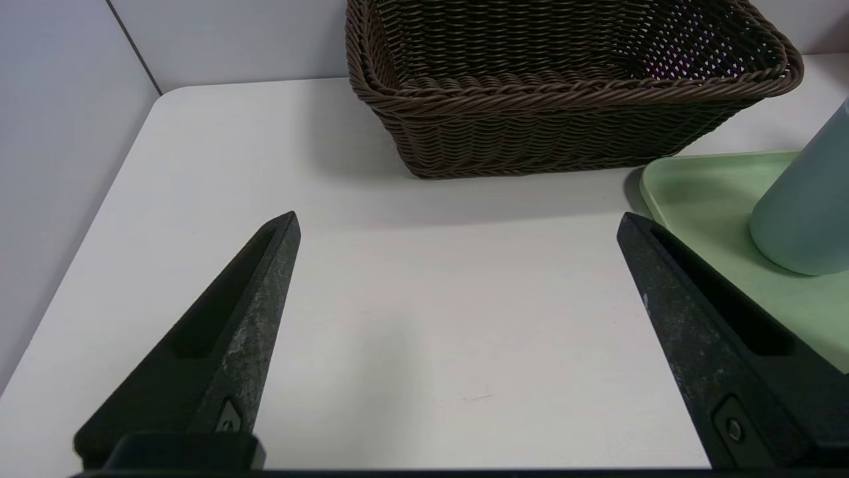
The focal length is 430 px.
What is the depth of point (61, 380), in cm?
25.3
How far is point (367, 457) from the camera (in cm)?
22.6
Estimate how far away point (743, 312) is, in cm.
8.1
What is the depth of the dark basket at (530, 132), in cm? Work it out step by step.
Actual size ≈ 27.4 cm
Edge pixels: (352, 89), (794, 89)
Apparent size = 794 - 352 = 442 px
Distance from the camera = focal length · actual size / apparent size = 430 · 27.4 / 442 = 26.7 cm
